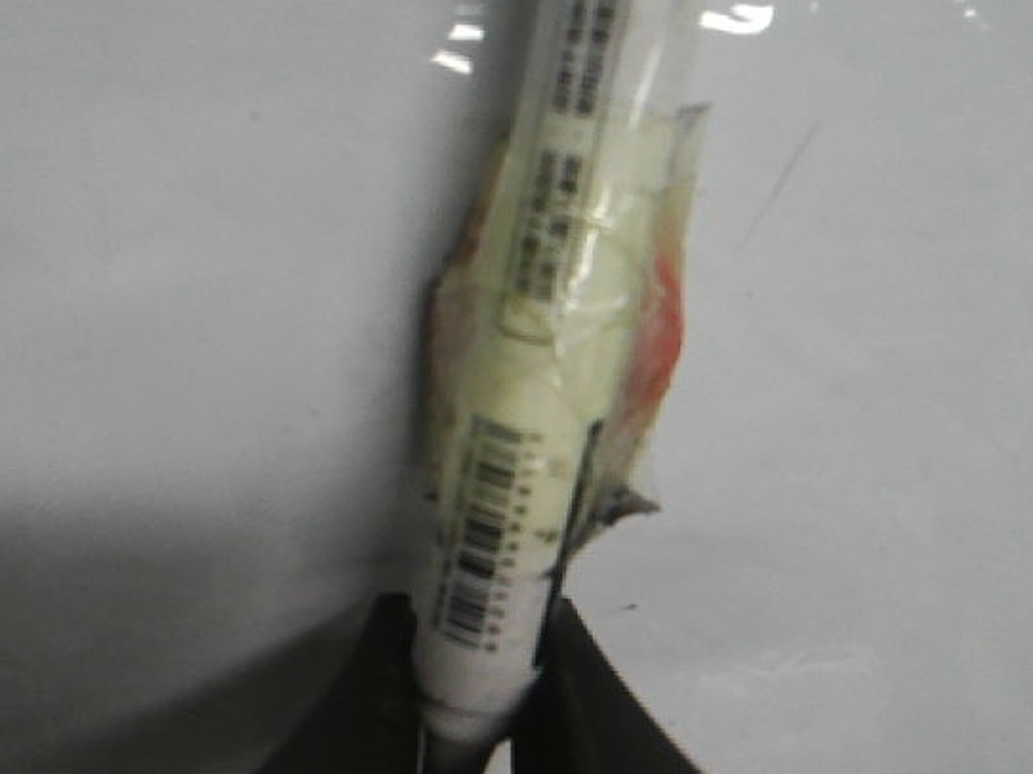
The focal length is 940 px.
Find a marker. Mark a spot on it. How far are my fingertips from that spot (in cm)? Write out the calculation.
Where the fingertips would meet: pixel (472, 665), depth ≈ 11.6 cm
Marker: pixel (557, 311), depth ≈ 8.7 cm
Ahead = object depth - fingertip depth = 8.7 - 11.6 = -2.9 cm
Right of the fingertips ≈ 0.8 cm
Down from the fingertips ≈ -4.1 cm
Total distance = √(ahead² + right² + down²) = √((-2.9)² + 0.8² + (-4.1)²) = 5.1 cm
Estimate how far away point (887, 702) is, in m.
0.15
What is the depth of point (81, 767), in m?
0.13
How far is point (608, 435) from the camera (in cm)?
9.8
